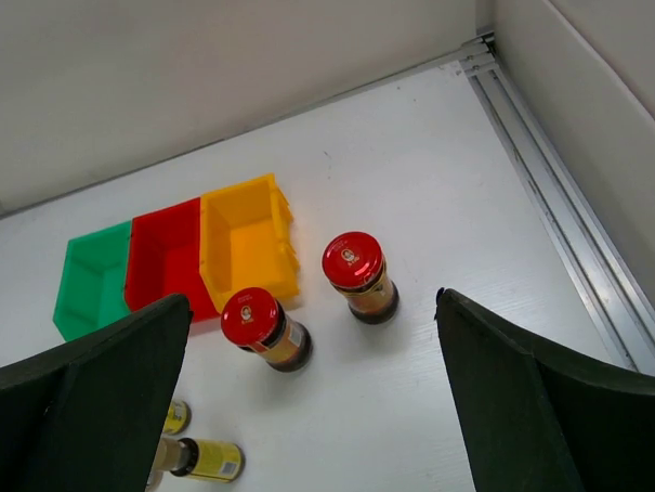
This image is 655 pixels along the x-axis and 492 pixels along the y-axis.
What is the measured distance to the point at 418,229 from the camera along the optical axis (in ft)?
1.97

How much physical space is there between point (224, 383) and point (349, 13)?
1.968 feet

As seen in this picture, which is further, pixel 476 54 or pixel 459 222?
pixel 476 54

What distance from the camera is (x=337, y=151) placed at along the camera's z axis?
0.72 metres

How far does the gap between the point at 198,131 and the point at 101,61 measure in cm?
20.1

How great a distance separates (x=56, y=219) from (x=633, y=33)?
0.96m

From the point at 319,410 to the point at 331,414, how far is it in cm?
1.6

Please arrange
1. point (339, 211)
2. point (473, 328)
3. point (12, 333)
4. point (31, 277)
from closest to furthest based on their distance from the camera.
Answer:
point (473, 328), point (339, 211), point (12, 333), point (31, 277)

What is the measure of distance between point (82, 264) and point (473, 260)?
23.66 inches

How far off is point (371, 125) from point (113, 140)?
496 millimetres

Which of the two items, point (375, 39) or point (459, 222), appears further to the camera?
point (375, 39)

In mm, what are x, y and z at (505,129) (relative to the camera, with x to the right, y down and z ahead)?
(274, -179, 656)

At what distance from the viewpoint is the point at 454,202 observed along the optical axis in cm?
60.6

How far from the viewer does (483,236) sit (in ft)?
1.86

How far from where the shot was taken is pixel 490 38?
76.1 centimetres

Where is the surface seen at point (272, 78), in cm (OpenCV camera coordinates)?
(-9.9, -30.0, 76.4)

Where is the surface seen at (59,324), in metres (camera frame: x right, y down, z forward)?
(-0.387, 0.113, 0.611)

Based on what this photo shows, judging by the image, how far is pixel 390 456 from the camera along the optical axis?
1.546 ft

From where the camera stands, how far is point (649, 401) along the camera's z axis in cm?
5.2

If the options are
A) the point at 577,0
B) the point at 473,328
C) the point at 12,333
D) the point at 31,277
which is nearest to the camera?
the point at 473,328

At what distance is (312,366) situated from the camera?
1.800 ft

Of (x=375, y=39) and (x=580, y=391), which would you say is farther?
(x=375, y=39)

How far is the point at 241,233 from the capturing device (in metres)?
0.69
